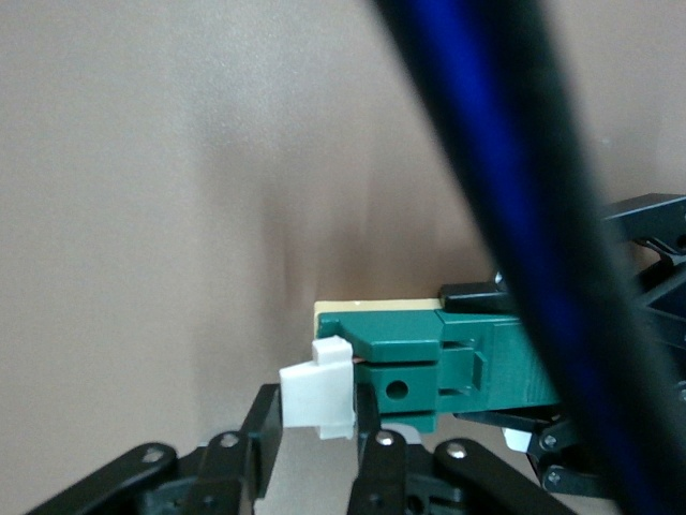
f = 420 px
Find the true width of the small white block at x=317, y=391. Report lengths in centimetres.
2.6
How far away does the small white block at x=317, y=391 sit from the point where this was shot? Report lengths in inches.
6.0
